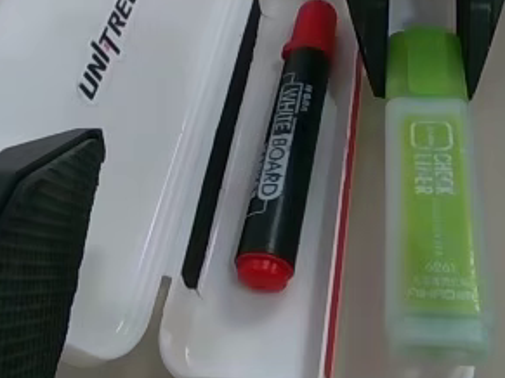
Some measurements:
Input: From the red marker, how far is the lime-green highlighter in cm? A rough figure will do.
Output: 6 centimeters
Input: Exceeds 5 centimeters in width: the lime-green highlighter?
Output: no
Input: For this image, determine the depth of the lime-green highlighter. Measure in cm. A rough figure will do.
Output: 19 centimeters
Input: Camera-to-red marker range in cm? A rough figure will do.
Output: 24 centimeters
